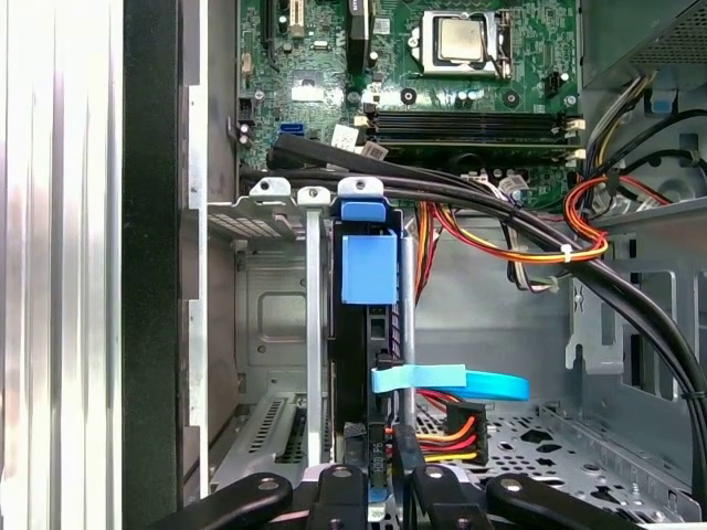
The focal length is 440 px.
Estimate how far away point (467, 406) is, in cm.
17.4
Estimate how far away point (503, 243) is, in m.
0.327
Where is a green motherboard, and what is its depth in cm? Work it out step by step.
Pixel: (298, 87)
Edges: (238, 83), (577, 83)
Size in the image = 577 - 238 = 339 px
True size ≈ 24.5 cm
Depth = focal length · true size / size in the image = 440 · 24.5 / 339 = 31.8 cm
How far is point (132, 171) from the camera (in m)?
0.146
